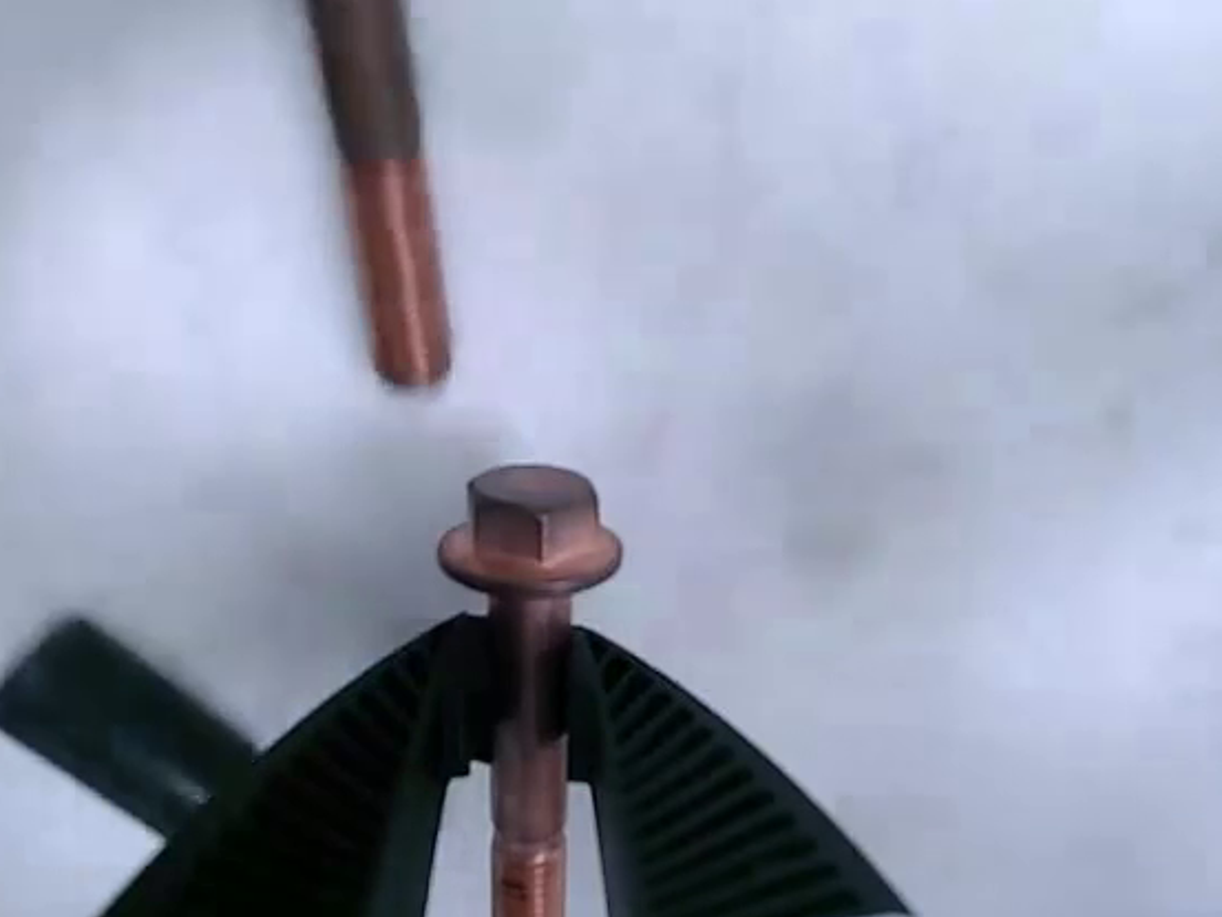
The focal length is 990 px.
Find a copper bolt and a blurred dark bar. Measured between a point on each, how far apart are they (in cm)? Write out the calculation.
Copper bolt: pixel (531, 546), depth ≈ 11.6 cm
Blurred dark bar: pixel (109, 721), depth ≈ 13.4 cm
Difference in the image plane ≈ 6.2 cm
Depth difference = 13.4 - 11.6 = 1.8 cm
Total distance = sqrt(difference in the image plane^2 + depth difference^2) = sqrt(6.2^2 + 1.8^2) = 6.5 cm
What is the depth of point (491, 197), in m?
0.12
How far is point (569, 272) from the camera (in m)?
0.12
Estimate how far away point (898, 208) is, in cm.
11.7
